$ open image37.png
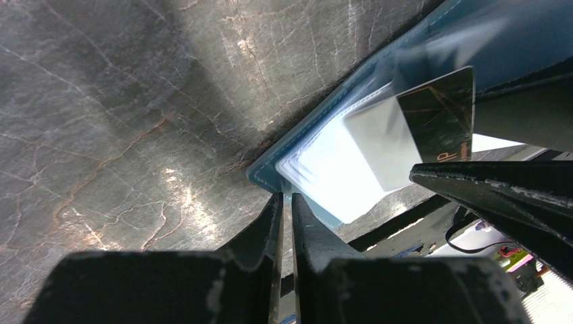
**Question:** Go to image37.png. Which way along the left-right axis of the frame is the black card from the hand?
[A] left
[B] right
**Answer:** B

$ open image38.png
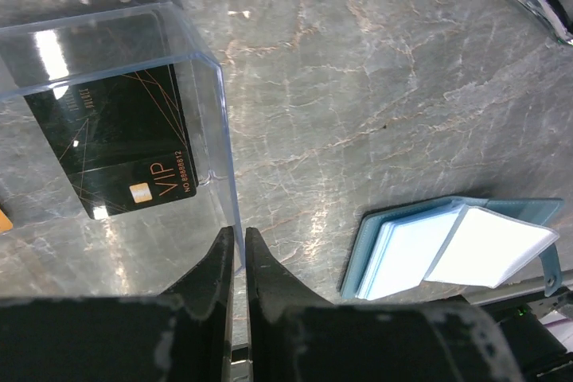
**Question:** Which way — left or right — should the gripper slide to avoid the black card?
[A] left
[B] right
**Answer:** B

